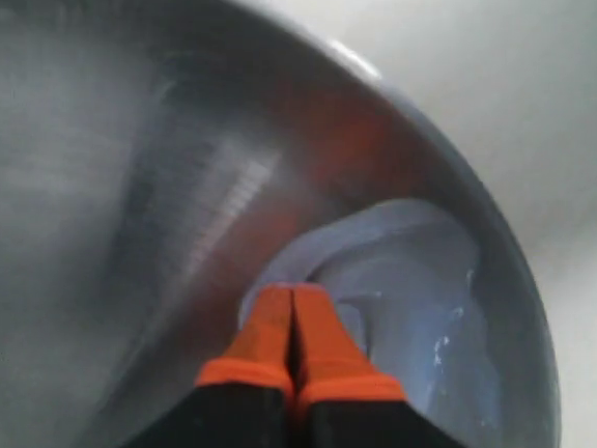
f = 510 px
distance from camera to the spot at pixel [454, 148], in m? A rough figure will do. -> 0.12
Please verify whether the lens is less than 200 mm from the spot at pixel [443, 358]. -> Yes.
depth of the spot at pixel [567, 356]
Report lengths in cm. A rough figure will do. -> 14
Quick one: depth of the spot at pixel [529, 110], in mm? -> 118
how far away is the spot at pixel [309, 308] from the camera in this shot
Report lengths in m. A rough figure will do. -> 0.11
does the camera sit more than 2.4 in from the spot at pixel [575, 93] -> Yes.
